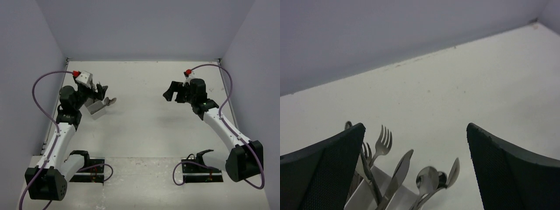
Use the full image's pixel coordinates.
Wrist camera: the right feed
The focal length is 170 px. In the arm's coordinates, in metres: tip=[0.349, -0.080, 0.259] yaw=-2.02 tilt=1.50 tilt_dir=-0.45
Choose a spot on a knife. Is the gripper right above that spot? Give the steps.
Knife: pixel (399, 170)
Where the gripper would land: (421, 181)
Offset right in the image ≈ -0.033 m
Offset up in the image ≈ 0.012 m
Image right, in the arm's axes = (cos(yaw), sin(yaw)) = (cos(-2.02), sin(-2.02)) = (-0.434, -0.901)
Image up, in the arm's axes = (-sin(yaw), cos(yaw)) = (0.901, -0.434)
Move = offset right × image right + offset up × image up = -0.033 × (-0.434, -0.901) + 0.012 × (0.901, -0.434) = (0.025, 0.025) m
New position = tip + move = (0.349, -0.080) + (0.025, 0.025) = (0.374, -0.055) m
Length of the move = √(0.025² + 0.025²) = 0.035 m
Lined up (within 0.02 m)? 0.035 ≥ 0.02, so no
